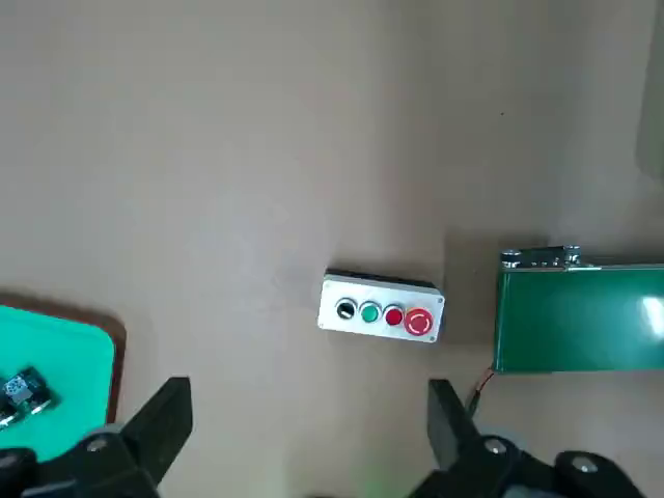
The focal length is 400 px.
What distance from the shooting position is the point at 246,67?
55.6 centimetres

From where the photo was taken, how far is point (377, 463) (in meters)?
0.689

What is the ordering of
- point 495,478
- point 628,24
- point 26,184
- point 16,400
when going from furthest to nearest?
point 16,400 > point 26,184 > point 628,24 > point 495,478

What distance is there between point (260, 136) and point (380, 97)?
178 millimetres

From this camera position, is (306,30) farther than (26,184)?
No

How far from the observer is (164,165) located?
58.5cm

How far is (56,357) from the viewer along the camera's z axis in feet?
2.111

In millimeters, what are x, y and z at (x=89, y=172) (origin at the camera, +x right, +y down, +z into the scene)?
(-359, -121, 588)

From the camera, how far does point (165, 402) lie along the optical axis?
0.397ft

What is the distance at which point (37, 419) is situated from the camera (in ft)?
2.190

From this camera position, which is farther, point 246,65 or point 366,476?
point 366,476

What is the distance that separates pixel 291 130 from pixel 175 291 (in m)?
0.303

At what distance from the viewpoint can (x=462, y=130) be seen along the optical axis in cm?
57.3

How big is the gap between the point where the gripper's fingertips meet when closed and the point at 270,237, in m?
0.466

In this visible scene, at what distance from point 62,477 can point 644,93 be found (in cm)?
73.9

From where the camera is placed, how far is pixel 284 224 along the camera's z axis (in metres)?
0.603

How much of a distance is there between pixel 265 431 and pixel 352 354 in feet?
0.666

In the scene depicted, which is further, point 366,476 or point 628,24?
point 366,476

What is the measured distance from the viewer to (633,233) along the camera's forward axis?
0.603 m

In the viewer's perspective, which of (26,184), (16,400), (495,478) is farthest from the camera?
(16,400)

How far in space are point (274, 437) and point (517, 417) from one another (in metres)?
0.410

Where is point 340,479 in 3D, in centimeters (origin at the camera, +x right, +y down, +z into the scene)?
(1.2, 39.2, 69.7)

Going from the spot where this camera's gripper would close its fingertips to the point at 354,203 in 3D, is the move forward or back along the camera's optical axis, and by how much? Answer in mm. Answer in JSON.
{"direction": "forward", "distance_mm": 440}

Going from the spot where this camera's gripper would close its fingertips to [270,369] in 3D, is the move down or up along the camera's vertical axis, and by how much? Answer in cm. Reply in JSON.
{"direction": "down", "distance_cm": 13.6}

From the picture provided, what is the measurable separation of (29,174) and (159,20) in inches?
11.64

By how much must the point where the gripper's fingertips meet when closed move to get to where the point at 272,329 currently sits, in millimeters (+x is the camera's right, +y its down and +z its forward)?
(-89, 68, 483)

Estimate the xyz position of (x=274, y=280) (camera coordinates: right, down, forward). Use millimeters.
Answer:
(-91, 40, 622)
